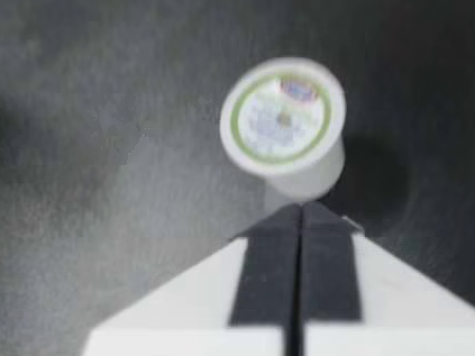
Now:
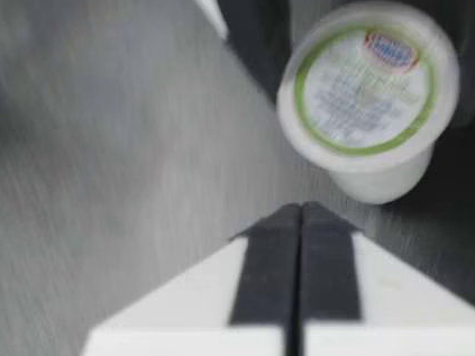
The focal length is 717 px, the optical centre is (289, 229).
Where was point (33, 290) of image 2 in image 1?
[24, 230]
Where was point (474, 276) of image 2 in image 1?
[388, 210]
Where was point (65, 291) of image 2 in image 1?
[52, 230]
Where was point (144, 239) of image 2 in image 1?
[121, 187]
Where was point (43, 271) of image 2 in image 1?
[34, 215]
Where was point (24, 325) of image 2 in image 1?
[13, 259]
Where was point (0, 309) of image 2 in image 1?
out of view
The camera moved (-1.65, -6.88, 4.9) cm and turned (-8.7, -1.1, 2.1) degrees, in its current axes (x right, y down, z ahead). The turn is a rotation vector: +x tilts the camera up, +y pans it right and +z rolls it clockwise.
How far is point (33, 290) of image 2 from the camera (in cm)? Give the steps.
Same point in image 1: (24, 230)
Lens distortion: small
With the camera's turn undone = (24, 230) rotated by (8.7, 1.1, -2.1) degrees = (35, 130)
Disparity in y = 130 - 290 = -160 px
Pixels from centre = 130 - 229 = -99 px
Depth = (focal length * move down - pixels from centre * move ahead) / disparity = (717 * (-6.88) - (-99) * 4.9) / (-160) = (-4932.96 - (-485.1)) / (-160) = -4447.86 / (-160) = 27.8 cm
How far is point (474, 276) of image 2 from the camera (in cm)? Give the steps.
Same point in image 1: (388, 210)
Lens distortion: small
With the camera's turn undone = (388, 210) rotated by (8.7, 1.1, -2.1) degrees = (401, 96)
Disparity in y = 96 - 276 = -180 px
Pixels from centre = 96 - 229 = -133 px
Depth = (focal length * move down - pixels from centre * move ahead) / disparity = (717 * (-6.88) - (-133) * 4.9) / (-180) = (-4932.96 - (-651.7)) / (-180) = -4281.26 / (-180) = 23.8 cm
